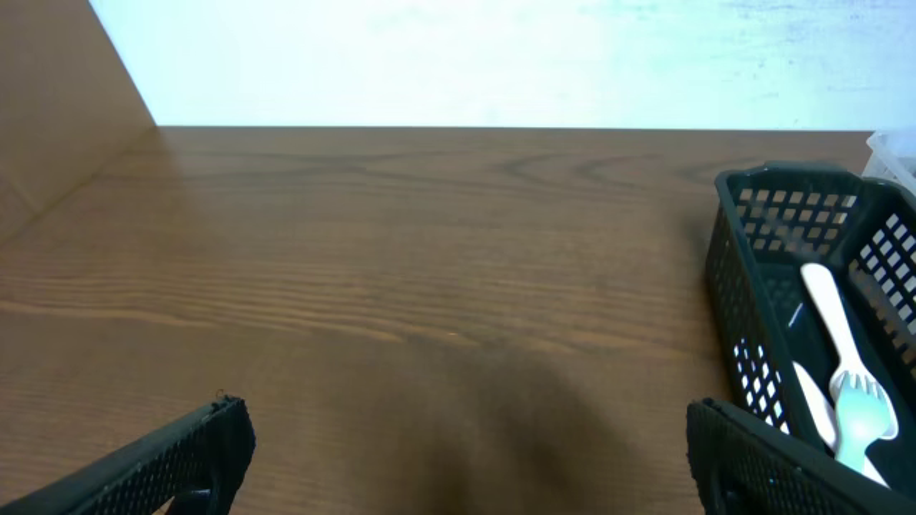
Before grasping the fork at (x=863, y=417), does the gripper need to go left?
Nope
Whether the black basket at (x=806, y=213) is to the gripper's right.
Yep
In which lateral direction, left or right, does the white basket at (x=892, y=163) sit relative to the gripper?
From what I can see, right.
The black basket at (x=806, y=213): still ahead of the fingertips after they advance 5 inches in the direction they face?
Yep
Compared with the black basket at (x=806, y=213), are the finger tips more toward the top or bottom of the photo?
The finger tips are nearer the bottom of the photo than the black basket at (x=806, y=213).
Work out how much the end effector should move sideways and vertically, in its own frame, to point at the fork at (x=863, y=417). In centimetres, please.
In the gripper's frame, pointing the fingers straight at the fork at (x=863, y=417) calls for a shift of 24.1 centimetres right and 13.4 centimetres down.
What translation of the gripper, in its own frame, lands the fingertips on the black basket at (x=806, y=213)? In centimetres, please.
The gripper should go 27.6 centimetres right, 5.8 centimetres down and 27.7 centimetres forward.
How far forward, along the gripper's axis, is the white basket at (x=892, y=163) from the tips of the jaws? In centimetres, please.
Around 27.9 centimetres forward.
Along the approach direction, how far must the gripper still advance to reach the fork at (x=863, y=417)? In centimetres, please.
About 13.5 centimetres.
